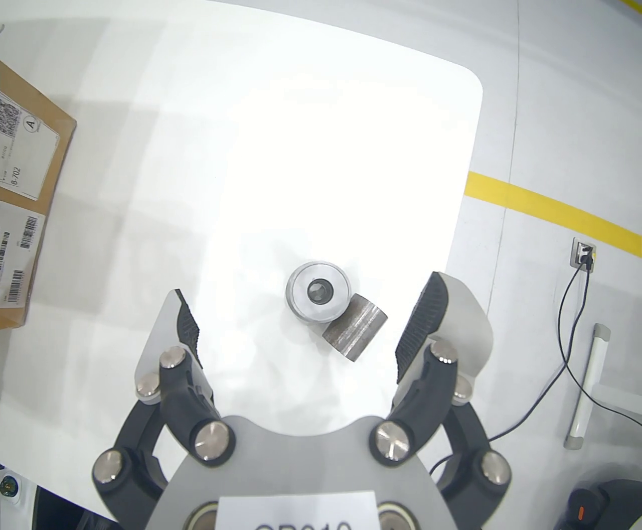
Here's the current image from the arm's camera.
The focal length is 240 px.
The depth of point (567, 253) is eighty-one centimetres.
The estimated depth of the darker grey metal cylinder seen at (355, 326) from the camera is twenty-one centimetres.
From the viewpoint of this photo, the white bench seen at (302, 125) is twenty-five centimetres away.
Between point (94, 245) and the short silver metal cylinder seen at (317, 298), the more distant from the lens is point (94, 245).
Depth-wise, of point (490, 392) and point (72, 301), the nearer is point (72, 301).
The direct distance between the short silver metal cylinder seen at (317, 298) and the white bench seen at (302, 125) works out to nineteen centimetres.
The distance from the darker grey metal cylinder seen at (355, 326) to point (567, 253) is one hundred nine centimetres.
In the real scene, point (94, 245) and point (72, 301) are separated by six centimetres, point to point.
